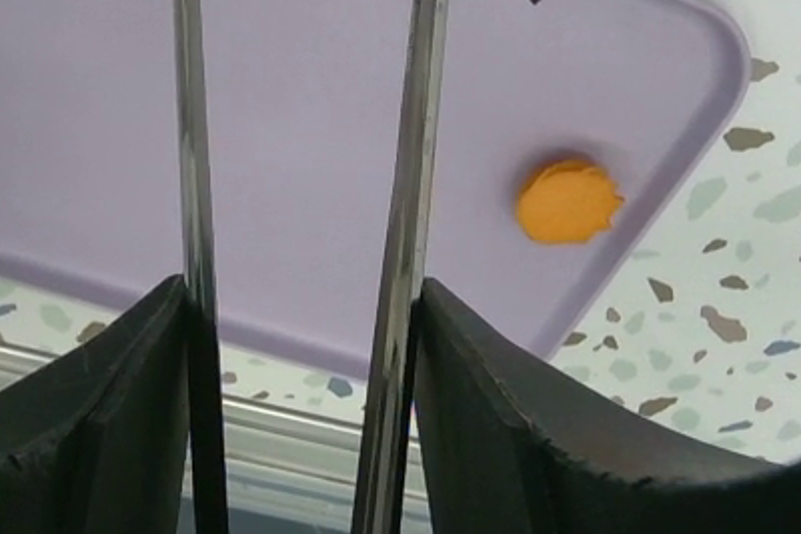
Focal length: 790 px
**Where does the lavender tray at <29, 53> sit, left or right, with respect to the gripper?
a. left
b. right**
a.

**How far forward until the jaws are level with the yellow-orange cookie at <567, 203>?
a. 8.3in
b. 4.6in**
b.

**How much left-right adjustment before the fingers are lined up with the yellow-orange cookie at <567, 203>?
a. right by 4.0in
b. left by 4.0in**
a.

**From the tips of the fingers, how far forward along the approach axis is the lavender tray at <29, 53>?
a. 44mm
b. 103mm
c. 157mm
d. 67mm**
c.

